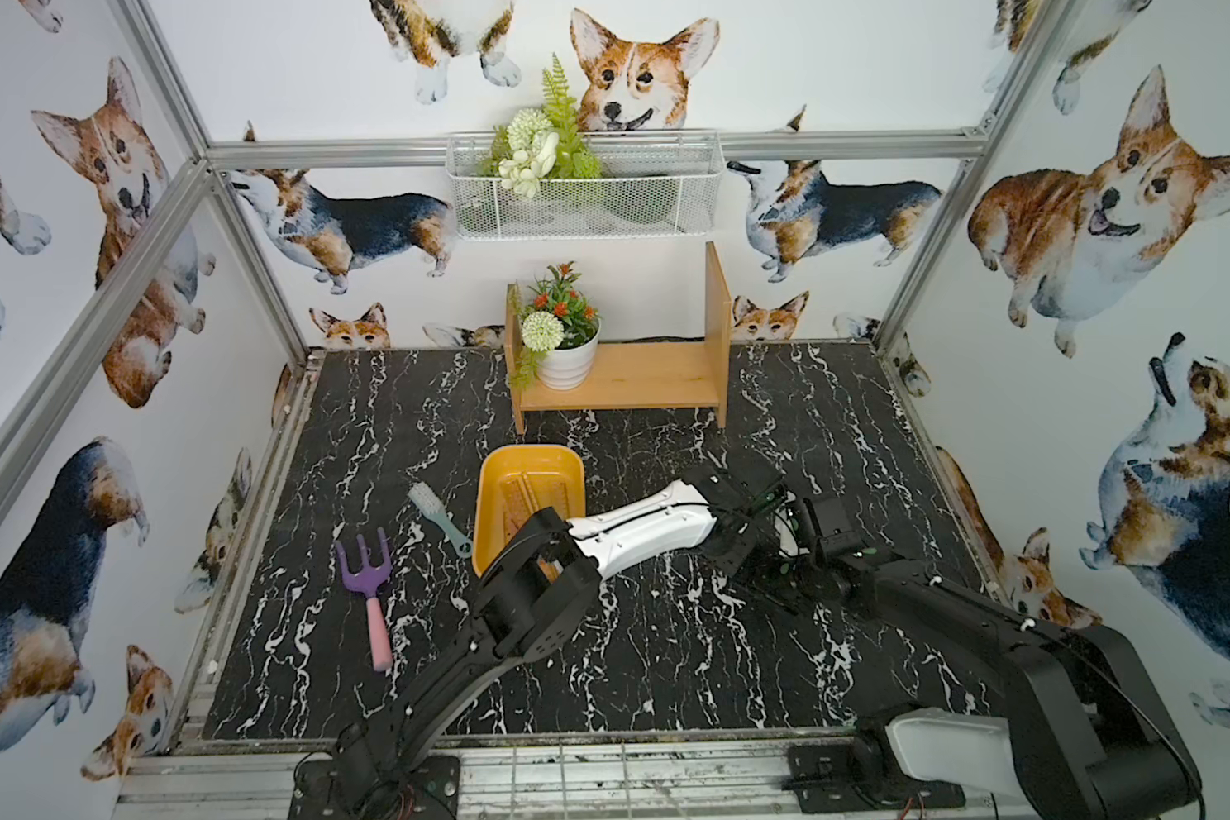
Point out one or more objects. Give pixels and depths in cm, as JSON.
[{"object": "green fern white flowers", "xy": [534, 145], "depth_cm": 80.7}, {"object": "white wire basket", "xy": [650, 183], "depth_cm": 86.2}, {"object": "wooden shelf", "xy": [545, 374], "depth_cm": 103.2}, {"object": "potted flower plant", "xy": [560, 324], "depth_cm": 96.0}]
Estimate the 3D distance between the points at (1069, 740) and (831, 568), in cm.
26.4
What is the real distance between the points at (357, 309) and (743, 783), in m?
1.00
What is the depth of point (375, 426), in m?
1.12
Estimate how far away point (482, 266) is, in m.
1.13
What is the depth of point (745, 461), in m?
1.07
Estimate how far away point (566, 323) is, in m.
0.97
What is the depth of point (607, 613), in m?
0.90
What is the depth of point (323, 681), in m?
0.84
